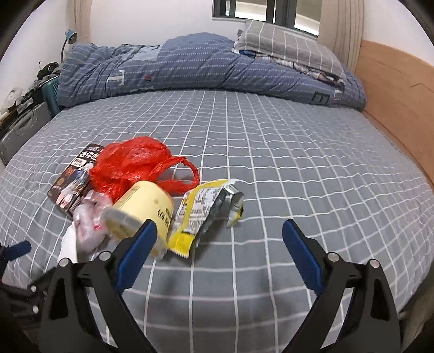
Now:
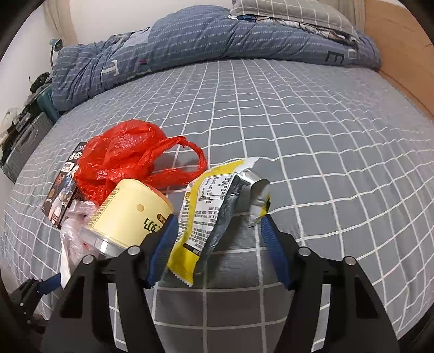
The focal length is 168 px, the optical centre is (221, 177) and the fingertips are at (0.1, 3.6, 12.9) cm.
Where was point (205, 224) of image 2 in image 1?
[199, 217]
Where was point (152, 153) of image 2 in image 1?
[163, 166]
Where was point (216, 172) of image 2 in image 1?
[208, 186]
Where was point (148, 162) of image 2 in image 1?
[159, 172]
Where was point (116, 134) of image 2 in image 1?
[135, 145]
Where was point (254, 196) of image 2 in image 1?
[233, 204]
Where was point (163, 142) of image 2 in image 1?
[172, 159]
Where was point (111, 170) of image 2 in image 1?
[127, 173]
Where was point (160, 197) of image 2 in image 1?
[168, 197]
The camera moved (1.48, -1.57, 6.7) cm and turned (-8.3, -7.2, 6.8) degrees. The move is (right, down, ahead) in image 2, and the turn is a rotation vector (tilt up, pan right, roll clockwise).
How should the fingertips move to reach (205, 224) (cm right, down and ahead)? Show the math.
Same point in image 1: (199, 217)
Lens distortion: small
Corrected for the turn = (199, 217) rotated by (8.3, 7.2, -6.8) degrees = (224, 193)
Parallax in y = 193 - 224 = -31 px
Pixels from centre = 193 - 177 = 16 px
Depth = (focal length * move down - pixels from centre * move ahead) / parallax = (168 * (-1.57) - 16 * 6.7) / (-31) = (-263.76 - 107.2) / (-31) = -370.96 / (-31) = 12.0 cm
Right of the camera ≈ -1.2 cm
Down from the camera ≈ 3.5 cm
Offset = (right, down, depth) - fingertips = (-1.2, 3.5, 12.0) - (0.1, 3.6, 12.9) = (-1.3, -0.1, -0.9) cm
Would closing now pinch that exact spot? yes
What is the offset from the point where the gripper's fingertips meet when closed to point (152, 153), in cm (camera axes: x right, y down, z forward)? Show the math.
Same point in image 1: (163, 166)
Lens distortion: small
Corrected for the turn = (163, 166) rotated by (8.3, 7.2, -6.8) degrees = (183, 148)
Parallax in x = 183 - 152 = 31 px
Pixels from centre = 183 - 221 = -38 px
Depth = (focal length * move right - pixels from centre * move ahead) / parallax = (168 * 1.48 - (-38) * 6.7) / 31 = (248.64 - (-254.6)) / 31 = 503.24 / 31 = 16.2 cm
Right of the camera ≈ -7.2 cm
Down from the camera ≈ -2.4 cm
Offset = (right, down, depth) - fingertips = (-7.2, -2.4, 16.2) - (0.1, 3.6, 12.9) = (-7.3, -6.0, 3.3) cm
Would closing now pinch that exact spot? no
